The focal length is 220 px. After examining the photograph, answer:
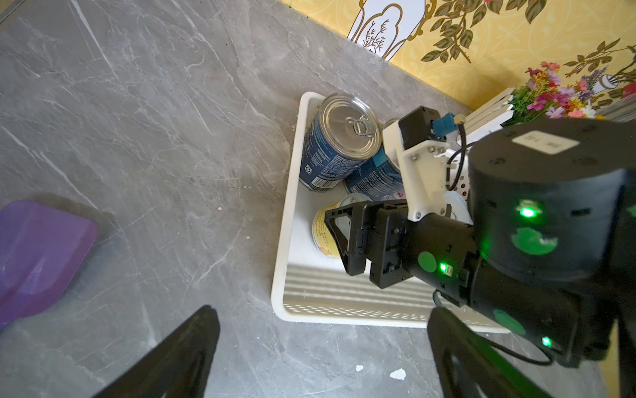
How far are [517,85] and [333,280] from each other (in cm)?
68.2

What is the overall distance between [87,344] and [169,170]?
17.6 cm

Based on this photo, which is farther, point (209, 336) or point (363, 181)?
point (363, 181)

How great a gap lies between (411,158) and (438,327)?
14.4cm

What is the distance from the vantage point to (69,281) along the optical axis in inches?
7.90

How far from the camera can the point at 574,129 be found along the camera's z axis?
0.106 m

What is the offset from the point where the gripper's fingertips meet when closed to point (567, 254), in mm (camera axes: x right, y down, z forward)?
(111, -24, 4)

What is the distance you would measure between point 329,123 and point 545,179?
0.199 m

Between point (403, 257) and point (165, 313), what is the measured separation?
24.9 cm

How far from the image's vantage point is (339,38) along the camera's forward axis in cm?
49.3

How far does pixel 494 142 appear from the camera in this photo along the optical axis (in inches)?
4.80

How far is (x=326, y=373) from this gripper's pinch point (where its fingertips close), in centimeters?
24.0

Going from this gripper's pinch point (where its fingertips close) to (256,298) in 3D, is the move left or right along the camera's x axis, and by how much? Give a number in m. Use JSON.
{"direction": "left", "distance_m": 0.076}

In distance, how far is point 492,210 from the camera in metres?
0.111

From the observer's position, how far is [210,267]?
0.262 m

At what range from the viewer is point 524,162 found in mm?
102

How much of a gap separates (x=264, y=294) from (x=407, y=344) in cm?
22.6

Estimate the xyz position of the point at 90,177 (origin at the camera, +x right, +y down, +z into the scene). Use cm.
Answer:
(-25.3, -1.5, 24.5)

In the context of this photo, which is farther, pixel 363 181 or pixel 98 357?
pixel 363 181

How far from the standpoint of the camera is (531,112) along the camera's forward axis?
1.428ft

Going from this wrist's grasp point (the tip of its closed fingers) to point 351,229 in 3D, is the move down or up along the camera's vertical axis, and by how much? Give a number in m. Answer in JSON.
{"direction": "up", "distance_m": 0.019}

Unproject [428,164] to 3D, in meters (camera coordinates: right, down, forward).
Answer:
(0.100, -0.024, 0.204)

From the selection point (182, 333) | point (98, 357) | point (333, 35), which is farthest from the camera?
point (333, 35)

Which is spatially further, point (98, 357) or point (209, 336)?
point (98, 357)

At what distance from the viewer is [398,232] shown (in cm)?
19.3

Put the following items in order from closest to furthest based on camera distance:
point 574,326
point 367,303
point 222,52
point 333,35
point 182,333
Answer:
1. point 182,333
2. point 574,326
3. point 367,303
4. point 222,52
5. point 333,35

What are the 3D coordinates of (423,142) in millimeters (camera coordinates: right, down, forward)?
(94, -43, 201)
